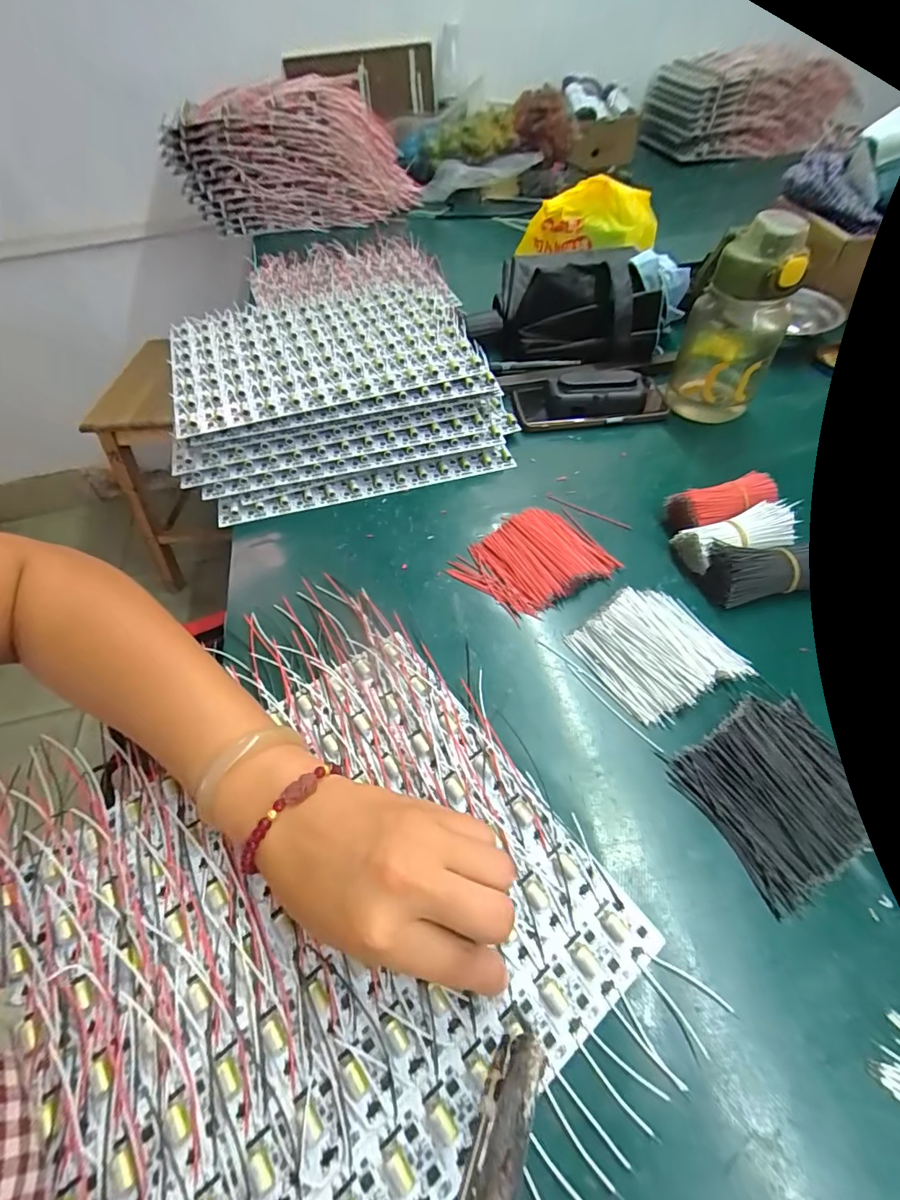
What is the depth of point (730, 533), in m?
0.379
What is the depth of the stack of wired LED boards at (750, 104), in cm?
95.1
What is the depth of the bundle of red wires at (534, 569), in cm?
40.4
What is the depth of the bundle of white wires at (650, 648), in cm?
34.4
